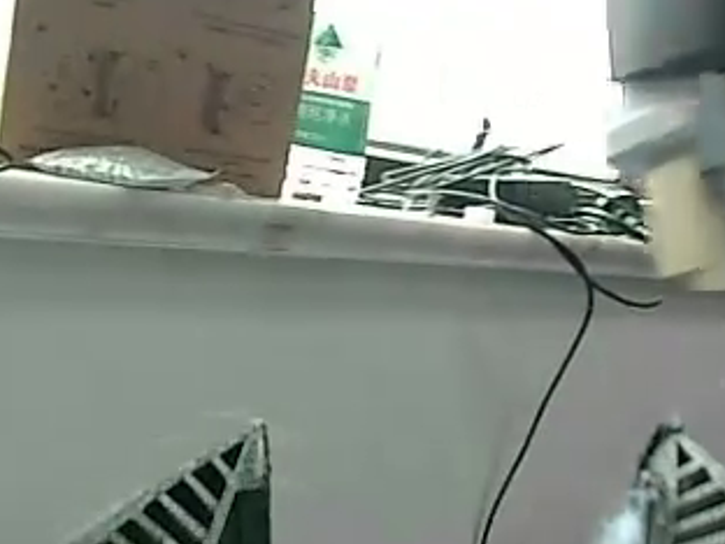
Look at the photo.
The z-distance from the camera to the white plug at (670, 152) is 0.130 metres.
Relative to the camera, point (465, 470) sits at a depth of 0.773 metres.
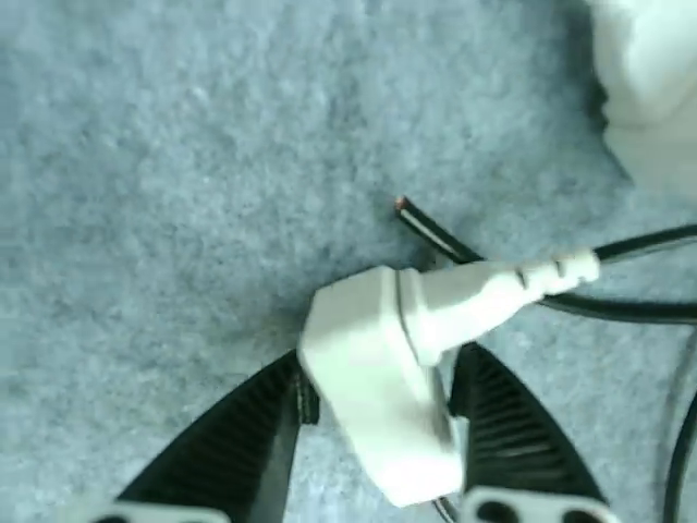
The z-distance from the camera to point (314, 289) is 0.122 metres.
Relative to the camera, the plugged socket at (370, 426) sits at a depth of 0.104 metres.
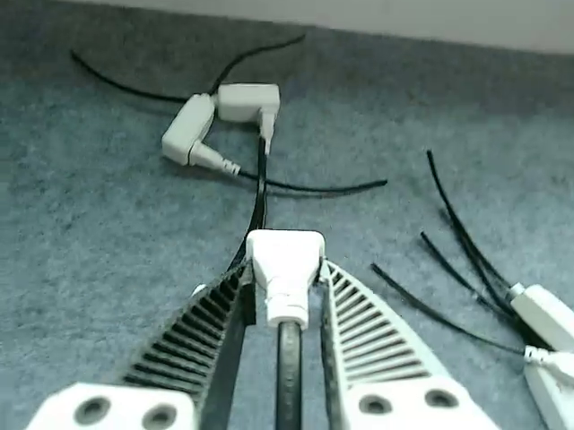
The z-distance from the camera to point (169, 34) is 0.383 metres.
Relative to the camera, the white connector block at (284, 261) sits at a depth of 0.123 metres.
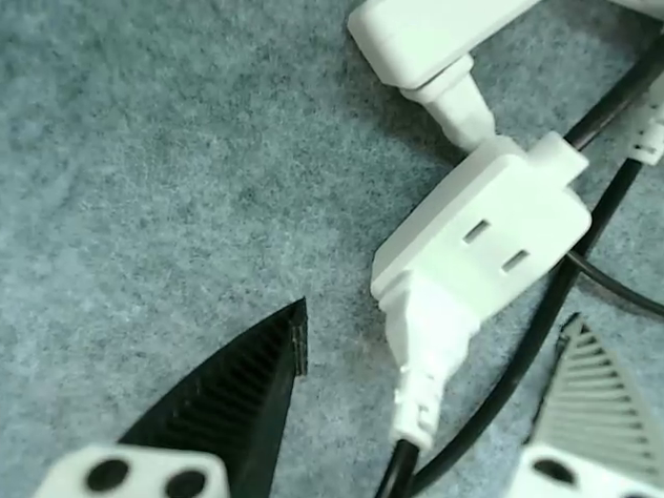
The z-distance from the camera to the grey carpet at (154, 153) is 0.123 metres.
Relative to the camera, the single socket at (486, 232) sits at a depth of 0.106 metres.
